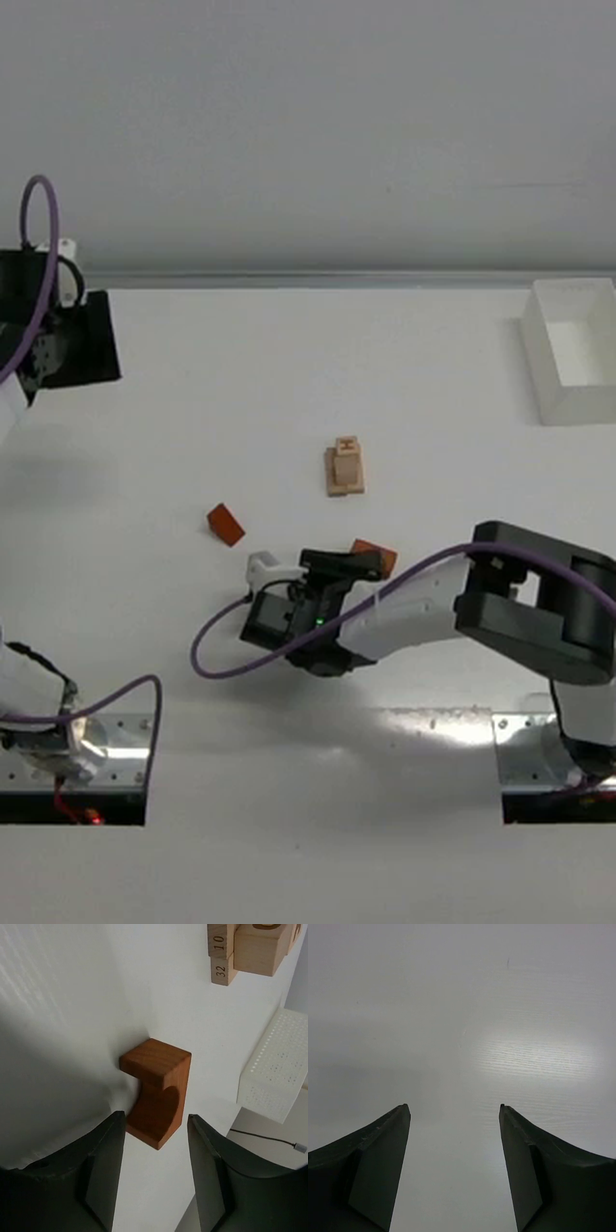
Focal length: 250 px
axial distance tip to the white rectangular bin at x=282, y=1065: 24.0 centimeters
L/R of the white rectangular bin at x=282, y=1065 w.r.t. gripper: right
